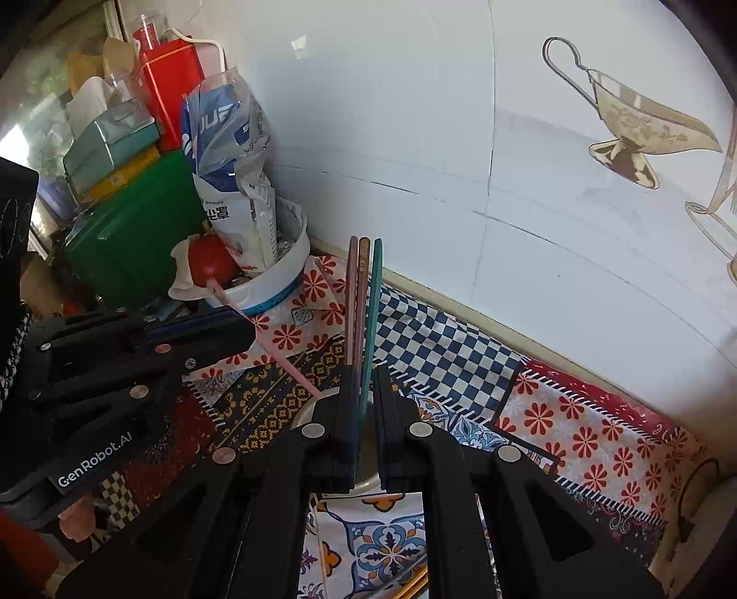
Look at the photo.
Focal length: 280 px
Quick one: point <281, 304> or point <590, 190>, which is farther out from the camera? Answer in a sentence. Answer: In terms of distance to the camera, between point <590, 190> and point <281, 304> the larger belongs to point <281, 304>.
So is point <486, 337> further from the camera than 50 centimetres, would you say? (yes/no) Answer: no
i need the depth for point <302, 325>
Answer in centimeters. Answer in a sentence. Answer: The estimated depth of point <302, 325> from the camera is 38.6 centimetres.
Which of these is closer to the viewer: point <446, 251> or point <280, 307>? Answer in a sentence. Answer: Looking at point <446, 251> and point <280, 307>, what sits nearer the lens is point <446, 251>.
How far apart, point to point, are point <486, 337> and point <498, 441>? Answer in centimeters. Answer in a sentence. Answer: The distance of point <486, 337> from point <498, 441> is about 11.8 centimetres.
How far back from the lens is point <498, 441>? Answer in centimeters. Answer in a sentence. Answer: The camera sees point <498, 441> at a depth of 25.2 centimetres.
